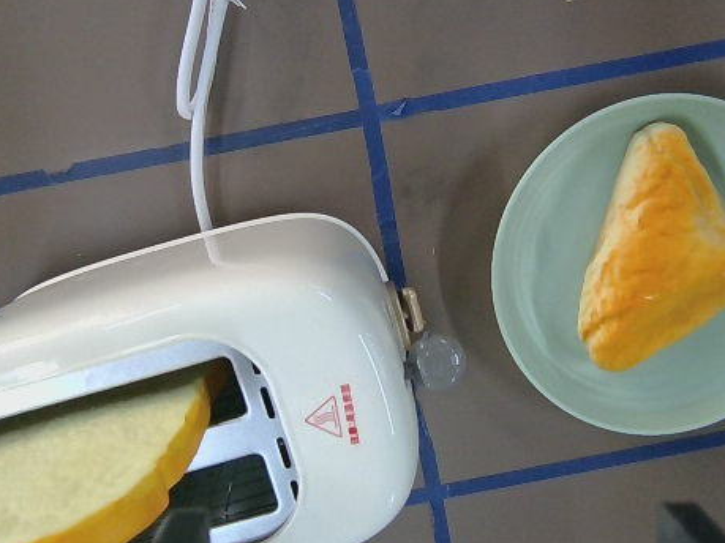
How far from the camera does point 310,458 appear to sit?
0.291 m

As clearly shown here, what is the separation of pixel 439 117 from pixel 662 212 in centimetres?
13.5

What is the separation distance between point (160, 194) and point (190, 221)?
0.076 feet

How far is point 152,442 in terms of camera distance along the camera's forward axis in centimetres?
25.9

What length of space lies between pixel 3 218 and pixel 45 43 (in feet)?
0.343

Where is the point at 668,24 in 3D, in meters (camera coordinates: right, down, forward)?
(0.178, -0.143, 0.415)

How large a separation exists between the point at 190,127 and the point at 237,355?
18.7cm

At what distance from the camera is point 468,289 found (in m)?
0.445

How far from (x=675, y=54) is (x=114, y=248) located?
1.145ft

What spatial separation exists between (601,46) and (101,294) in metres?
0.304

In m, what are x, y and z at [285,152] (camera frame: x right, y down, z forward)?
(-0.045, -0.070, 0.427)

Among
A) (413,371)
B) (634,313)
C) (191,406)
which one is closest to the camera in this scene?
(191,406)

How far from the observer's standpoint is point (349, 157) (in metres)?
0.428

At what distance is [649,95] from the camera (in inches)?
16.65

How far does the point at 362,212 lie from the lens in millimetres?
435

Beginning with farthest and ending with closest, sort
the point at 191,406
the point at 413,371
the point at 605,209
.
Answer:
the point at 605,209 → the point at 413,371 → the point at 191,406

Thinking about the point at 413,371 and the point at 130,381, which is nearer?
the point at 130,381

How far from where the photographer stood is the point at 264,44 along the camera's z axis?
41.4 centimetres

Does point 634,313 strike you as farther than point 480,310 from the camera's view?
No

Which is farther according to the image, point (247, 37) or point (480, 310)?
point (480, 310)

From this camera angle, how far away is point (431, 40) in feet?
1.362

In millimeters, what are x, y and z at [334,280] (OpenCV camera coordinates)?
(-11, 3, 294)

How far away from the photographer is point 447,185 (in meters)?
0.432
